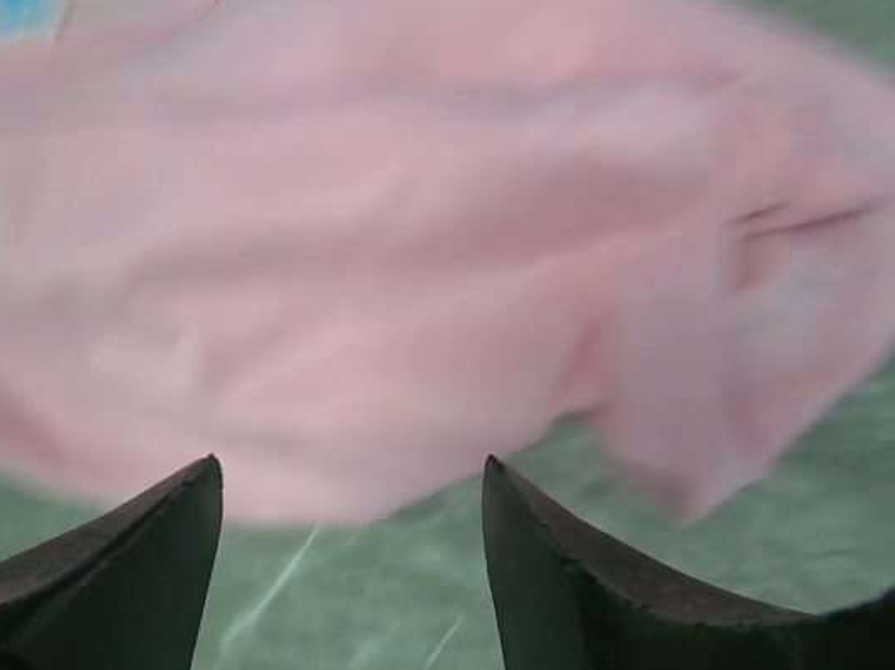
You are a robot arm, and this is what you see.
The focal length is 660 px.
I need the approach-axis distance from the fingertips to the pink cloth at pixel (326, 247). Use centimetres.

9.7

